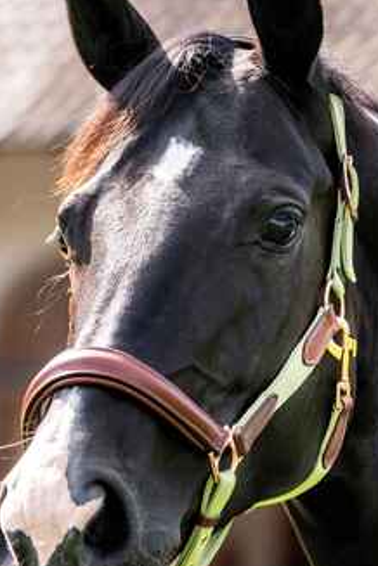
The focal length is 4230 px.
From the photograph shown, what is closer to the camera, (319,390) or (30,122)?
(319,390)

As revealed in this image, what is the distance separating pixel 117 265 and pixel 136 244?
1.4 inches

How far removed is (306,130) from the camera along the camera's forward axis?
5503 millimetres

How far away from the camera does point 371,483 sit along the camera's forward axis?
562cm

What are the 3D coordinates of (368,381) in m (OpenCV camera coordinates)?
(0.24, 0.13, 5.63)

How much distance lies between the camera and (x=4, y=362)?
2332cm

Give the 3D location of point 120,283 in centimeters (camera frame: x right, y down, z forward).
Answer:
(-8, 0, 512)

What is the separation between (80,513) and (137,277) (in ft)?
1.44

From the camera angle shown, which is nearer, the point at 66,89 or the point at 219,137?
the point at 219,137

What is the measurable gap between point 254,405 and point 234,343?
0.31 feet

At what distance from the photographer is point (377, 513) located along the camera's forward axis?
18.5 feet

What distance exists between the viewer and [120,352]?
5015mm

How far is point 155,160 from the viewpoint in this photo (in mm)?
5307

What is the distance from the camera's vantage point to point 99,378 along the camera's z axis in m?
4.96

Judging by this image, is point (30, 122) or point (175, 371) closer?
point (175, 371)

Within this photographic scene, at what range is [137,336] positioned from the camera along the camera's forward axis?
5058 mm

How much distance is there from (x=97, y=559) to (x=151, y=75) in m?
0.94

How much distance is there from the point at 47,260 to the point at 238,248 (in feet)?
58.5

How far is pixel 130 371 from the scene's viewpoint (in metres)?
4.97

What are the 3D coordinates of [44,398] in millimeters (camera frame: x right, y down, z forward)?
(-175, 140, 5112)

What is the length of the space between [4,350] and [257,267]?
18.6 metres
